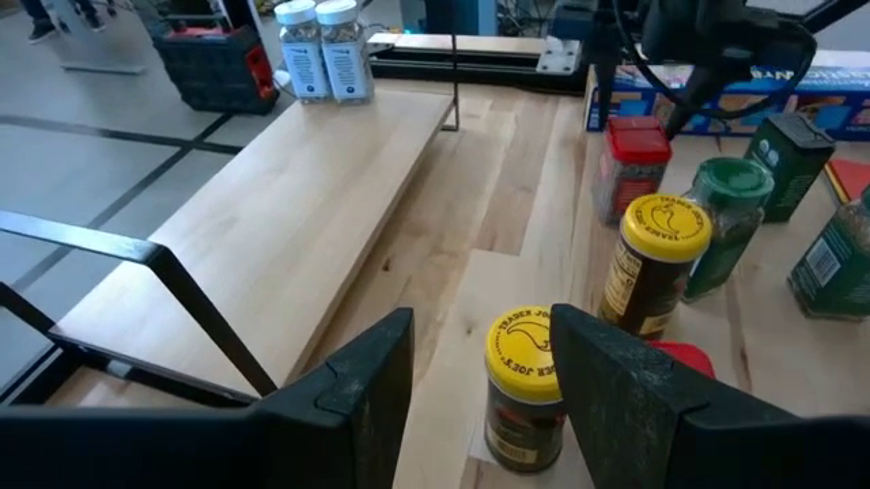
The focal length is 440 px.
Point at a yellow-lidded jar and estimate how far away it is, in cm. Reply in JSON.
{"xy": [666, 230], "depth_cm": 25.8}
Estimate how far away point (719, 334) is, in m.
0.328
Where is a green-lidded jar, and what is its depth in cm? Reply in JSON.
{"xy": [732, 188], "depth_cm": 28.3}
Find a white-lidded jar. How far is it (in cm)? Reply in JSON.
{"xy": [294, 27], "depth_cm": 48.3}
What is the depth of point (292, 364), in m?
0.289
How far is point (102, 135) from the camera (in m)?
2.571
